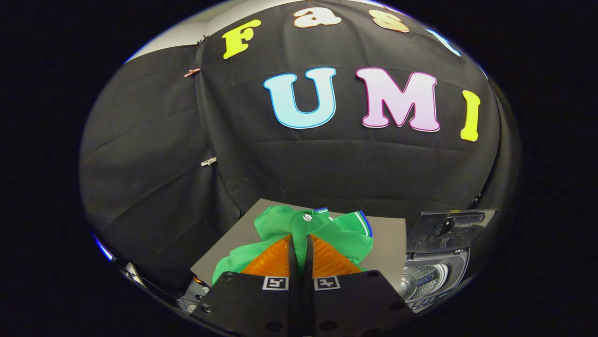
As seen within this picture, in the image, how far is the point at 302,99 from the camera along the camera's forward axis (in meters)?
0.616

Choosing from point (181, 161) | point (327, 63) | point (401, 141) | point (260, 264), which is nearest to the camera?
point (260, 264)

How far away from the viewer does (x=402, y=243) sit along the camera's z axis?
0.225 meters

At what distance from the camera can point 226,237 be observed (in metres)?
0.278

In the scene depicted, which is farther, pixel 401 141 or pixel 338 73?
pixel 401 141

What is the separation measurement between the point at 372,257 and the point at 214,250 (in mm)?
304

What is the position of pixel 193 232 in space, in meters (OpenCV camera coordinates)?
(-0.726, 0.432, 0.748)

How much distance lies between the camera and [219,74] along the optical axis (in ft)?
1.912

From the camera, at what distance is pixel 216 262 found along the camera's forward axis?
0.209 metres

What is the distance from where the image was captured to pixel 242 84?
613mm

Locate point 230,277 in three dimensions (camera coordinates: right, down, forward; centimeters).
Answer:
(-4.1, 6.6, 6.0)

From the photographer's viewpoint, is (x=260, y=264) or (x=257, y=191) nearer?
(x=260, y=264)

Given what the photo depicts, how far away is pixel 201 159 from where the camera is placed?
80.0 centimetres

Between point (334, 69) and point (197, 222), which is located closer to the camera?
point (334, 69)

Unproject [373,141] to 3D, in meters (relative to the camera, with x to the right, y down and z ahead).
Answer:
(0.322, -0.175, 0.630)

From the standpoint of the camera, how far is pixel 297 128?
2.317 feet

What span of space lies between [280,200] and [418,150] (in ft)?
2.962

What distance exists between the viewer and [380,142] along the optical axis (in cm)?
62.2

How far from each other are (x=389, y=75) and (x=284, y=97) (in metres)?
0.494

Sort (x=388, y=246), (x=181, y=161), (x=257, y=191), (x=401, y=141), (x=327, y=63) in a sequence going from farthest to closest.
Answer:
1. (x=257, y=191)
2. (x=181, y=161)
3. (x=401, y=141)
4. (x=327, y=63)
5. (x=388, y=246)

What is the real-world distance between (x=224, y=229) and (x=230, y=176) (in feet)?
1.601

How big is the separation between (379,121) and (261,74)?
61.1 cm

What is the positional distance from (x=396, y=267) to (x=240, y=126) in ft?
3.042
